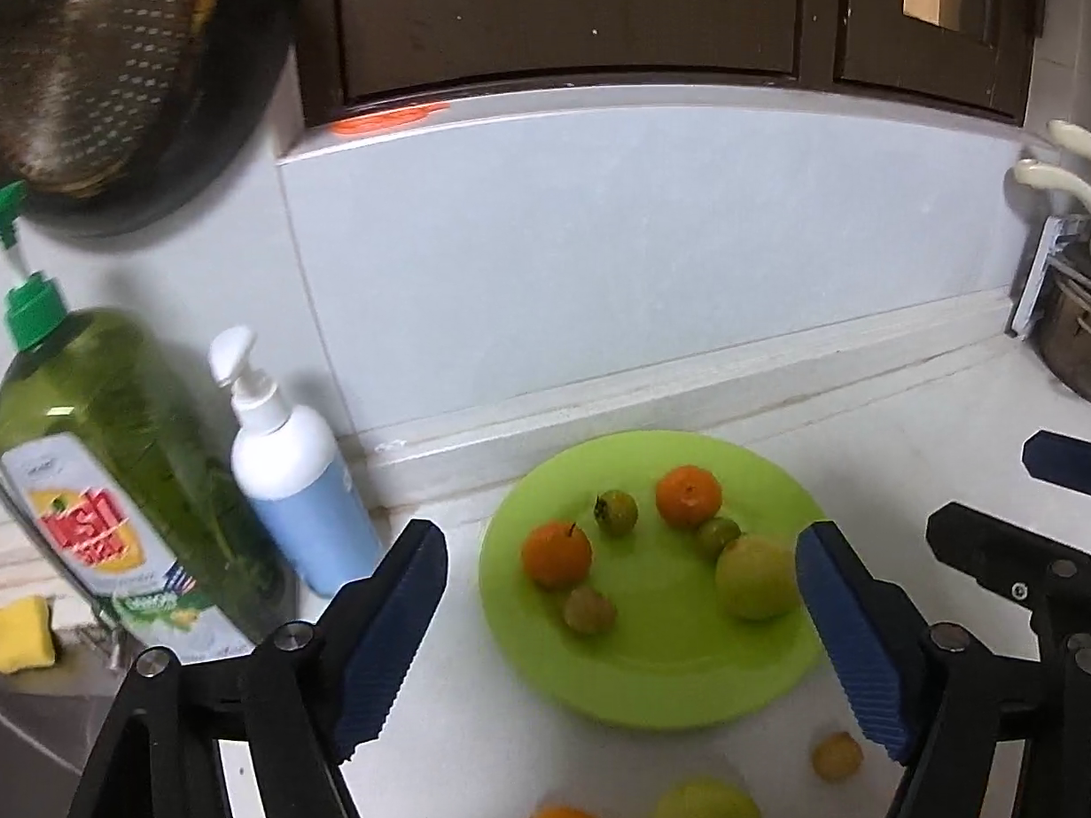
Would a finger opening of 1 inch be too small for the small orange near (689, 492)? yes
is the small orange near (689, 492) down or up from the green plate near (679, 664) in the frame up
